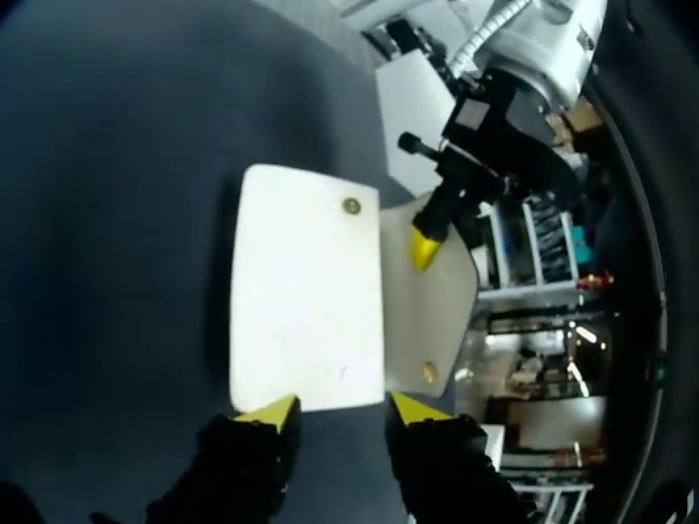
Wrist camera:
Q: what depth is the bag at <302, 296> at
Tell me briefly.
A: Along the camera's viewing axis, the bag at <302, 296> is 0.195 m out.
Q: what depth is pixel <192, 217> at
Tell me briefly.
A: Along the camera's viewing axis, pixel <192, 217> is 0.215 m out.
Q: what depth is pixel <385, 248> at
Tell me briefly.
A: Along the camera's viewing axis, pixel <385, 248> is 0.292 m out.
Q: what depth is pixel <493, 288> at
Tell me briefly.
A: Along the camera's viewing axis, pixel <493, 288> is 2.305 m out.
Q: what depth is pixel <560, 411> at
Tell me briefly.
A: Along the camera's viewing axis, pixel <560, 411> is 2.515 m out.
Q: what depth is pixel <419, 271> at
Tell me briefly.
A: Along the camera's viewing axis, pixel <419, 271> is 0.253 m out.
